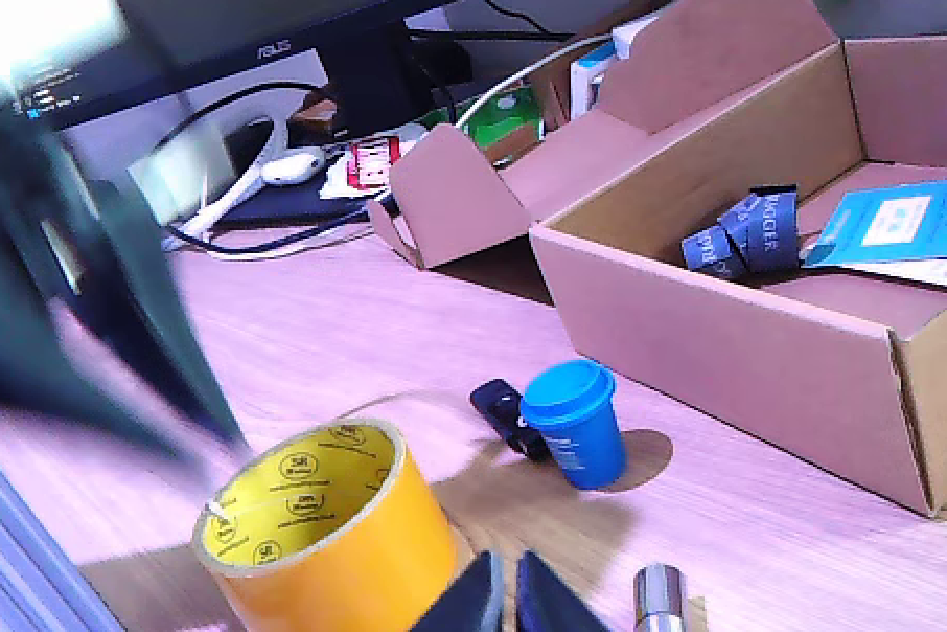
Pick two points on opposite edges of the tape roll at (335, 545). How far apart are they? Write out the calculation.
Physical size ≈ 8.0 cm
Edge pixels: (234, 610), (427, 484)
Apparent size = √((427 - 234)² + (610 - 484)²) = 230 px
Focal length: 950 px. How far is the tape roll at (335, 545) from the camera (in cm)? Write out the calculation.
Distance from the camera = focal length × physical size / apparent size = 950 × 8.0 / 230 = 33.0 cm
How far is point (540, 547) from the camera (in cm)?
35.3
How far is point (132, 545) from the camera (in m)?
0.47
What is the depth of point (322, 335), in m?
0.60
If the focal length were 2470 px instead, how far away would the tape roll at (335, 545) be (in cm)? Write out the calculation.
Distance from the camera = focal length × physical size / apparent size = 2470 × 8.0 / 230 = 85.9 cm
